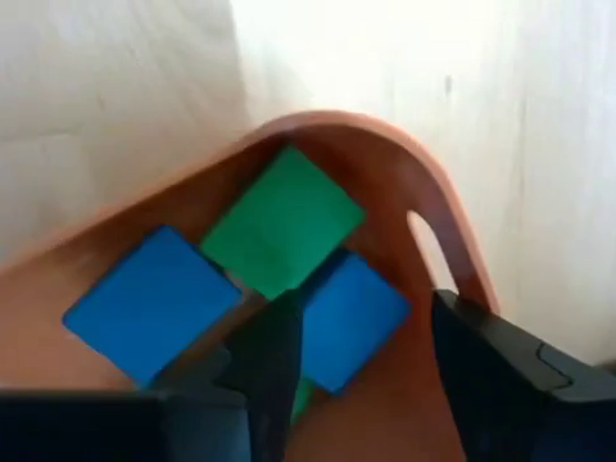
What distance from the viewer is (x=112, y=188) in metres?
0.127

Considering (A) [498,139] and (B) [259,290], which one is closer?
(B) [259,290]

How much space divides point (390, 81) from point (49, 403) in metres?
0.123

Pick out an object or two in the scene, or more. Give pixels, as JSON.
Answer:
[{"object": "orange bin", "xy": [436, 204]}]

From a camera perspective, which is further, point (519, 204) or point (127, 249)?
point (519, 204)

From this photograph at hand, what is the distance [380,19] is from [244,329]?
0.100 m

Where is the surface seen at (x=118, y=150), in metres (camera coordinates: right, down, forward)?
(-0.055, -0.023, 0.124)

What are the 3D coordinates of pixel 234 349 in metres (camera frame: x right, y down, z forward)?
(-0.013, 0.021, 0.072)

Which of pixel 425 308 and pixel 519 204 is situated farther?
pixel 519 204

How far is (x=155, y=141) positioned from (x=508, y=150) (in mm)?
118

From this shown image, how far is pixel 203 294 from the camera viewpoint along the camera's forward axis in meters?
0.118

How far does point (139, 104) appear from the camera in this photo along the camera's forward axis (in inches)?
4.78

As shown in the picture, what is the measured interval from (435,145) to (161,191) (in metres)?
0.089

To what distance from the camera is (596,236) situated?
160 mm

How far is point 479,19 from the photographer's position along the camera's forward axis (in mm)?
129

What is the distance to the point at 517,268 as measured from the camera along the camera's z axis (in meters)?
0.158

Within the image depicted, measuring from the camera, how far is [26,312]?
129 mm

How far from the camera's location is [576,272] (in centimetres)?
16.3
